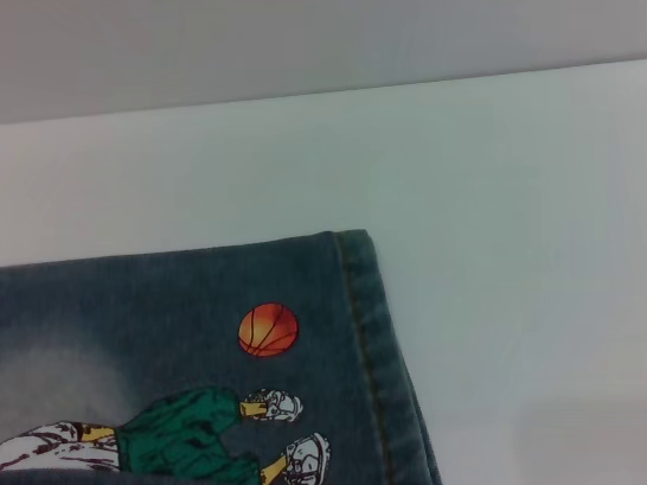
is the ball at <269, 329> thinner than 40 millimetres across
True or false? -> True.
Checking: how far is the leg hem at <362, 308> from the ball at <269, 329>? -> 44 millimetres.
